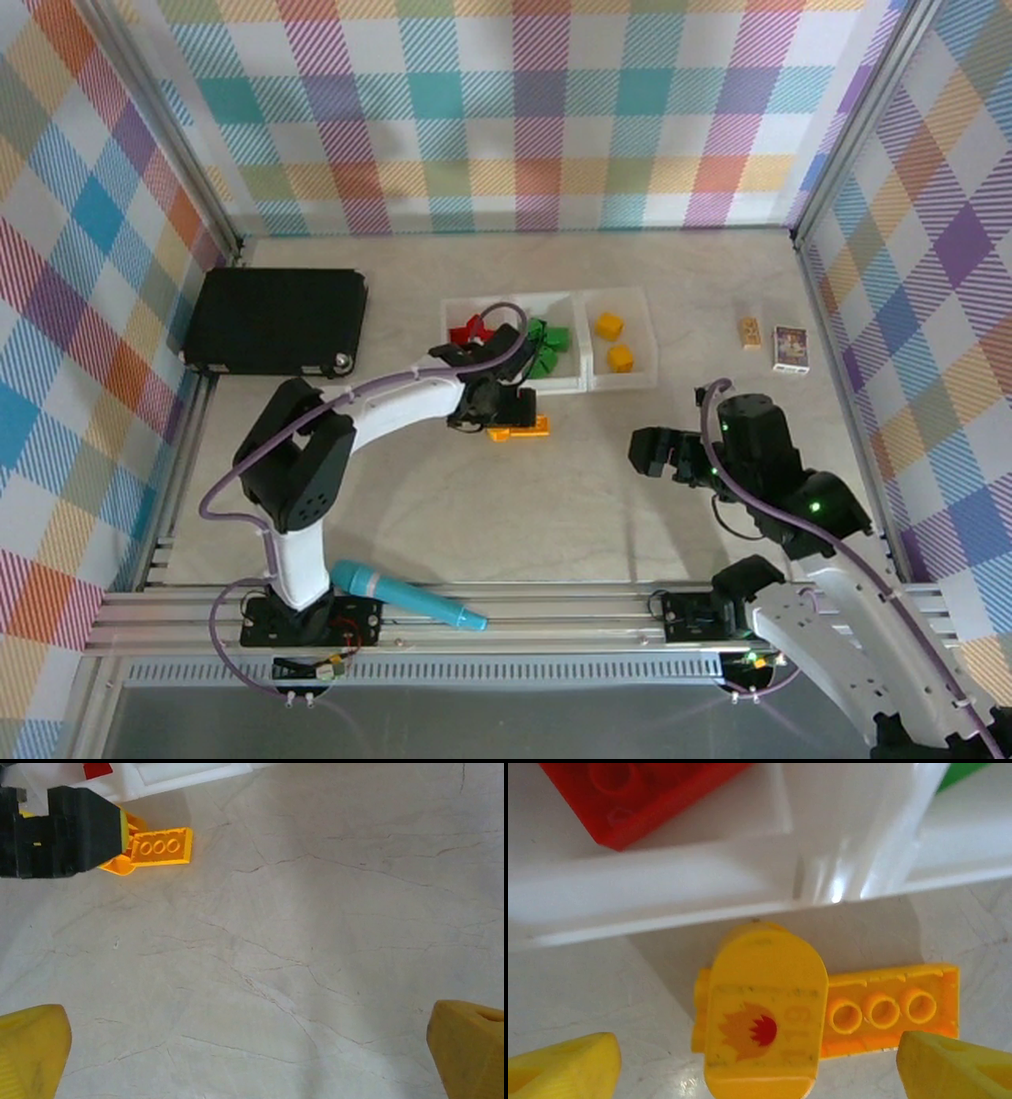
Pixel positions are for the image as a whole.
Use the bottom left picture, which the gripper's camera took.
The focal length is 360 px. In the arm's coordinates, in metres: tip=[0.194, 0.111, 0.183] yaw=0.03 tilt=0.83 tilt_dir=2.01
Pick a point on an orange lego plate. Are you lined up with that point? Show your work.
Orange lego plate: at (160, 845)
Where the gripper would land if lowered vertically: (351, 1002)
Error right in the picture ≈ -0.161 m
Error up in the picture ≈ 0.143 m
Picture right, in the arm's axes = (cos(yaw), sin(yaw)) = (cos(0.03), sin(0.03)) = (1.000, 0.030)
Picture up, in the arm's axes = (-sin(yaw), cos(yaw)) = (-0.030, 1.000)
Move = error right × picture right + error up × picture up = -0.161 × (1.000, 0.030) + 0.143 × (-0.030, 1.000) = (-0.165, 0.138) m
Target = tip + move = (0.194, 0.111) + (-0.165, 0.138) = (0.029, 0.249) m
Distance to move = √((-0.165)² + 0.138²) = 0.215 m
Lined up (within 0.02 m)? 0.215 ≥ 0.02, so no
